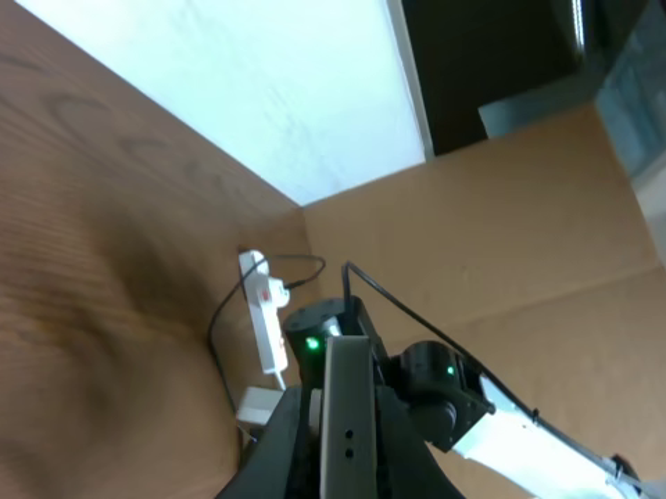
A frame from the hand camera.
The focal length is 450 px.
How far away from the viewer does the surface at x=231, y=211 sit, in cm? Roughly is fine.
83 centimeters.
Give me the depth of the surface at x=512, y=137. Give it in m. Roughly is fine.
1.09 meters.
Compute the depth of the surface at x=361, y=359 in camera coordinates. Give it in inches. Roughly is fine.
4 inches.
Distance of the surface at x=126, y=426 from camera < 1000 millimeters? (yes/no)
Yes.
